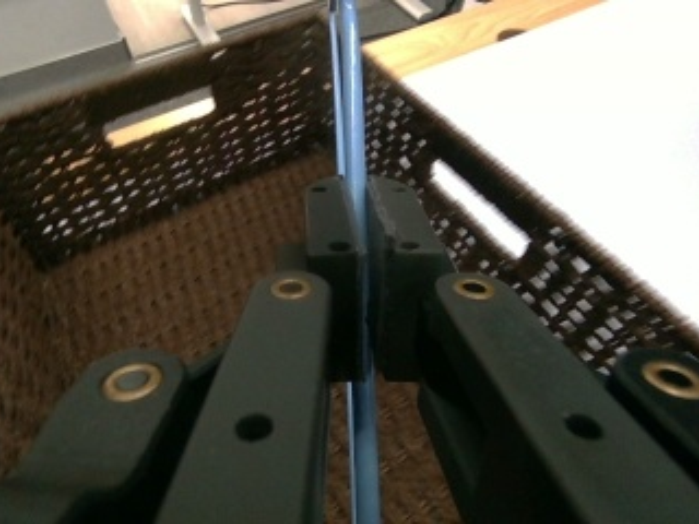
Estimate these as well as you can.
i need the depth for point (461,439)
(Unit: centimeters) Roughly is fine. Answer in a sentence.
The estimated depth of point (461,439) from the camera is 8 cm.

What depth does the camera see point (558,254) at in centimeters? Roughly is fine. Answer in a sentence.
The range from the camera to point (558,254) is 24 cm.

Tell me how far into the scene point (444,394) sits, measured from the camera. (Unit: centimeters) Roughly is fine. Answer in a sentence.
From the look of it, point (444,394) is 8 cm from the camera.

How far would I have to move to get from point (558,254) to point (461,439) in a straight line in centimeters? Roughly is fine. Answer in a sentence.
Point (558,254) and point (461,439) sit about 19 cm from each other.

